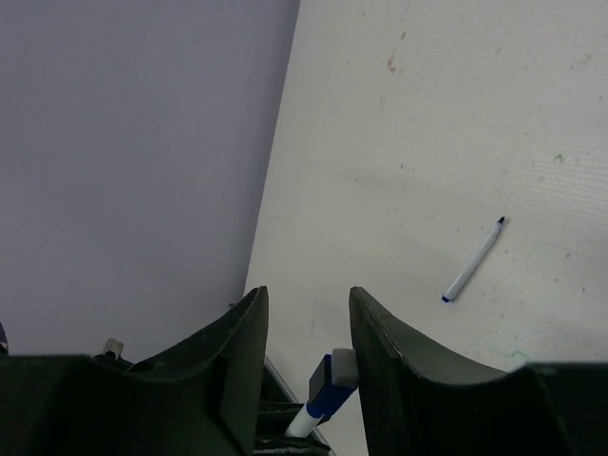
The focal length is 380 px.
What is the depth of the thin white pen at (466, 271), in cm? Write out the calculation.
Real span ≈ 8.3 cm
Endpoints: (445, 301), (504, 222)
Span in pixels = sqrt((504 - 445)^2 + (301 - 222)^2) = 99 px
Depth = focal length * real span / span in pixels = 380 * 8.3 / 99 = 31.9 cm
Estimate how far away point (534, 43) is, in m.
0.28
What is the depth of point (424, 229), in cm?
36.3
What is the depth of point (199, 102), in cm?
65.0
